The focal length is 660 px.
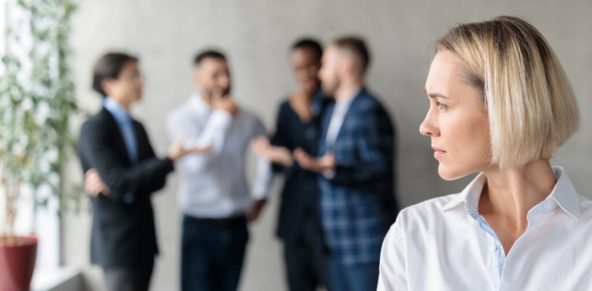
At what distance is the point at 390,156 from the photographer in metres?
3.46

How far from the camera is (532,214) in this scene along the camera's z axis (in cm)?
136

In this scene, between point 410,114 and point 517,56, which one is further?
point 410,114

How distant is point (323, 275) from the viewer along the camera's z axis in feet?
12.3

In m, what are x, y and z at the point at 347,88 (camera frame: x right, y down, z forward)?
(0.28, -0.31, 3.58)

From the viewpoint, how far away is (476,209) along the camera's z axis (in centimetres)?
144

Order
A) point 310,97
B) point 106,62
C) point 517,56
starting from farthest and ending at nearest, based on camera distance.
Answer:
1. point 310,97
2. point 106,62
3. point 517,56

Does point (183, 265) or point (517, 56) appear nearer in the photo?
point (517, 56)

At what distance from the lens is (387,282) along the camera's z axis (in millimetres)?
1429

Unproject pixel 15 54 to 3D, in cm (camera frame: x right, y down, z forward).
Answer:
(-143, -46, 336)

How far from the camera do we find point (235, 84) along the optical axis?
4.41 meters

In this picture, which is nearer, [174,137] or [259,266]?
[174,137]

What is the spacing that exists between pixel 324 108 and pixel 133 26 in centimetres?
142

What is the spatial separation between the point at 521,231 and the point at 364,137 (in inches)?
78.1

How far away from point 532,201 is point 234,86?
315 cm

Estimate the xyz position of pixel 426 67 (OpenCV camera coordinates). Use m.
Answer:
(0.87, -0.52, 4.40)

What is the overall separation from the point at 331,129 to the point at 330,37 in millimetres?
976

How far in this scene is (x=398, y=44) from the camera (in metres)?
4.36

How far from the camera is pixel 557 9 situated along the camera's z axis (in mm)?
4285

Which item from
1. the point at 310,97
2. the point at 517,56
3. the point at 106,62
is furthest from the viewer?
the point at 310,97

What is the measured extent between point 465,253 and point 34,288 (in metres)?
3.13

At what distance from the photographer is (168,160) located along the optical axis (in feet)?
10.6

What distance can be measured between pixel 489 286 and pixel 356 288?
2.08 m
